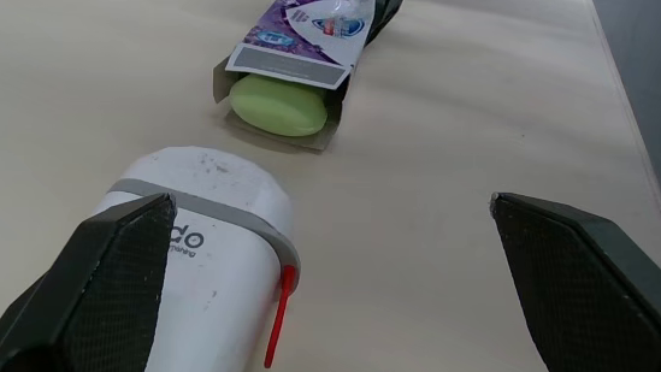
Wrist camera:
Would the green soap bar go between two walls 5 cm apart? -> Yes.
Next: overall length of the green soap bar. Answer in centimeters. Digits only. -> 5.3
Which sits further from the lens, the green soap bar or the case? -> green soap bar
